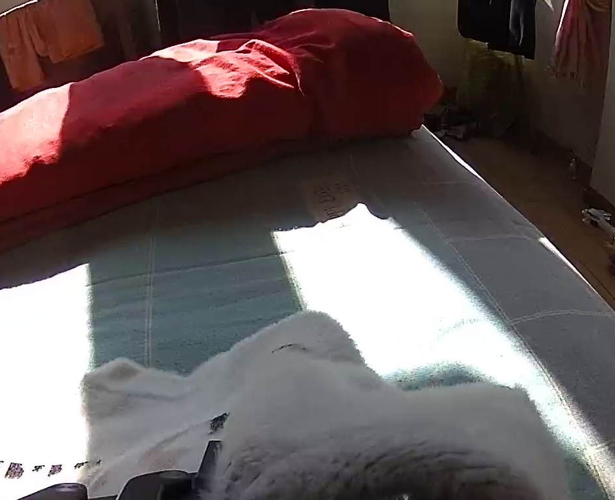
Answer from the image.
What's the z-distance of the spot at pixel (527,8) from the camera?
1.48 m.
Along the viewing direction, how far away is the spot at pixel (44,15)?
1.37 m.
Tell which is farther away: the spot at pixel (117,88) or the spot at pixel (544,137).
The spot at pixel (544,137).
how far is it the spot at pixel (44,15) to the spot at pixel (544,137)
1.99 m.
